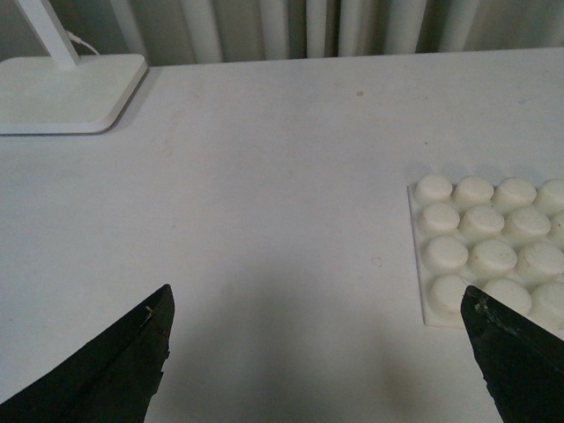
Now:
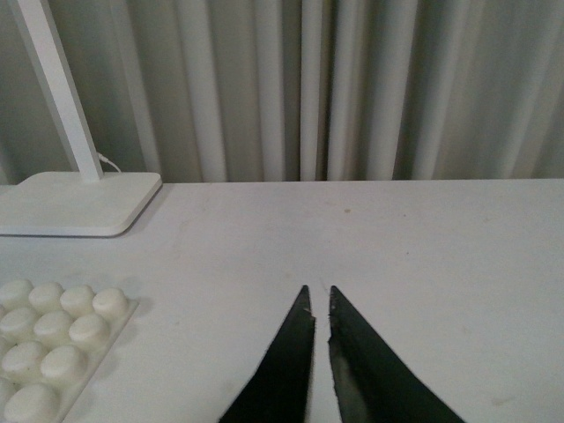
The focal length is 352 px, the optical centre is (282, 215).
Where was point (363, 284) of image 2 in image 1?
[373, 179]
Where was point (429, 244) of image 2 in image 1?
[452, 132]
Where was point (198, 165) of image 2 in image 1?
[188, 43]
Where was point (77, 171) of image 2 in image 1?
[48, 56]
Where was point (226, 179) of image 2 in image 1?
[222, 59]
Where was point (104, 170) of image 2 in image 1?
[79, 53]
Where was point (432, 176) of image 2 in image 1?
[463, 47]
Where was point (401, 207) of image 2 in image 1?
[423, 87]
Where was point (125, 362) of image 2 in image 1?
[121, 268]
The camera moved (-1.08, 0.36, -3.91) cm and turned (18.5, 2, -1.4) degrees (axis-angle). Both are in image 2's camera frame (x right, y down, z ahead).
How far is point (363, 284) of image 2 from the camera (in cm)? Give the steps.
Match in image 1: (373, 179)
Lens distortion: small
With the camera's turn undone = (373, 179) rotated by (-18.5, -2, 1.4) degrees = (361, 296)
Shift in y = 296 - 284 = 12 px
Pixels from centre = 296 - 215 = 81 px
Depth = (focal length * move down - pixels from centre * move ahead) / shift = (352 * 0.36 - 81 * (-3.91)) / 12 = (126.72 - (-316.71)) / 12 = 443.43 / 12 = 37.0 cm
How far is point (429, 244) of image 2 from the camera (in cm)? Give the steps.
Match in image 1: (452, 132)
Lens distortion: small
With the camera's turn undone = (452, 132) rotated by (-18.5, -2, 1.4) degrees = (434, 251)
Shift in y = 251 - 244 = 7 px, too small to triangulate
Depth by eye ~ 42.4 cm
